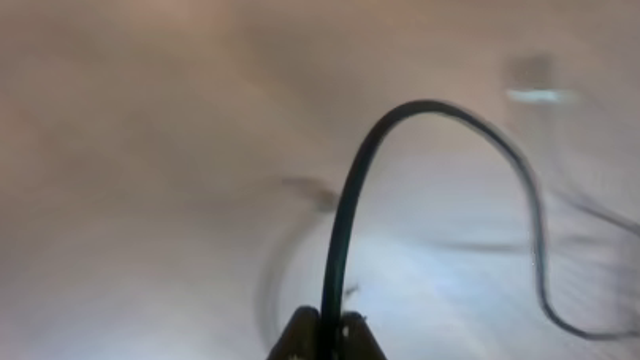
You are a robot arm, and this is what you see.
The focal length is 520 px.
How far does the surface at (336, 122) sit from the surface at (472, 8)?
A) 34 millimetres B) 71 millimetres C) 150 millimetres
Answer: C) 150 millimetres
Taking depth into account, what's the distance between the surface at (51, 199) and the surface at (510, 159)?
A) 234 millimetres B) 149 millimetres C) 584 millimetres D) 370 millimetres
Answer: D) 370 millimetres
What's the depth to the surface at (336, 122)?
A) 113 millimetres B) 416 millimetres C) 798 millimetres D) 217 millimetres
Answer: B) 416 millimetres
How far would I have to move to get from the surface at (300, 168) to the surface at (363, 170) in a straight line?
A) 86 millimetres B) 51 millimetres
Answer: B) 51 millimetres
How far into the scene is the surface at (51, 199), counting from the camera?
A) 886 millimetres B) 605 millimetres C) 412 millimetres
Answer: C) 412 millimetres
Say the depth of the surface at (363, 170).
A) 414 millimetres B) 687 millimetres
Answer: A) 414 millimetres
